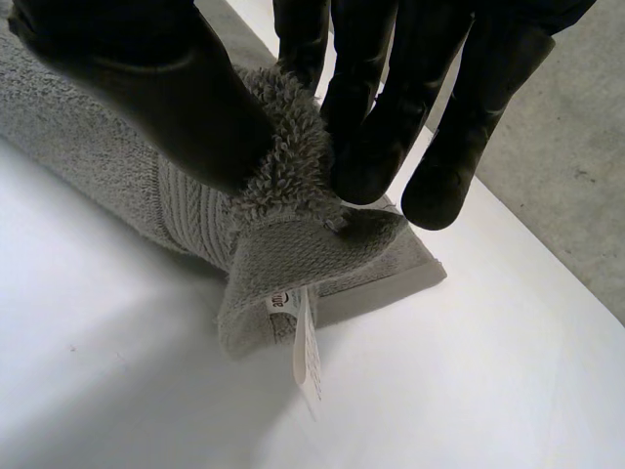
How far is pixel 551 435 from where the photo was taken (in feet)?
1.006

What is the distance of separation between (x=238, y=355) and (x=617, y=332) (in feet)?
1.901

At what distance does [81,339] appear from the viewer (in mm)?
175

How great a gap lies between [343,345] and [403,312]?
7.6cm

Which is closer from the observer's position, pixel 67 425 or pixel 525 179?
pixel 67 425

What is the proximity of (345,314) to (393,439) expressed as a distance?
0.083 m

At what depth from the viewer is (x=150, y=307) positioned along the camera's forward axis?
0.662ft

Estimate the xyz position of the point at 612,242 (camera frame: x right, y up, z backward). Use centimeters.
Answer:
(43.9, -1.7, -55.0)

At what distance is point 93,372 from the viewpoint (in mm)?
169

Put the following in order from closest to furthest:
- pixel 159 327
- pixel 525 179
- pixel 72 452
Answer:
pixel 72 452
pixel 159 327
pixel 525 179

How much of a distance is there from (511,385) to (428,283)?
107 millimetres

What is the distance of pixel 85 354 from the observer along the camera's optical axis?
172 millimetres

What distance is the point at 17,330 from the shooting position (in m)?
0.164

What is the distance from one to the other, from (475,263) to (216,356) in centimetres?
32.4

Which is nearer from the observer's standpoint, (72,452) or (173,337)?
(72,452)

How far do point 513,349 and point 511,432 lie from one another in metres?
0.091

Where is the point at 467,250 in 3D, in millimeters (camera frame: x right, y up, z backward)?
(179, -22, -435)

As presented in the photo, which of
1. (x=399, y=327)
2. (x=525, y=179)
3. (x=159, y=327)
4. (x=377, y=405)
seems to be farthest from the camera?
(x=525, y=179)

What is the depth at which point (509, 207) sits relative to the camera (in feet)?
2.023

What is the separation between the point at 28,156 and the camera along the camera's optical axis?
0.716 ft

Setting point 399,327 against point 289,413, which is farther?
point 399,327

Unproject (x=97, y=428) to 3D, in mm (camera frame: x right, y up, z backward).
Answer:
(-87, -81, -157)

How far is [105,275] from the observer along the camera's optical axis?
7.88 inches
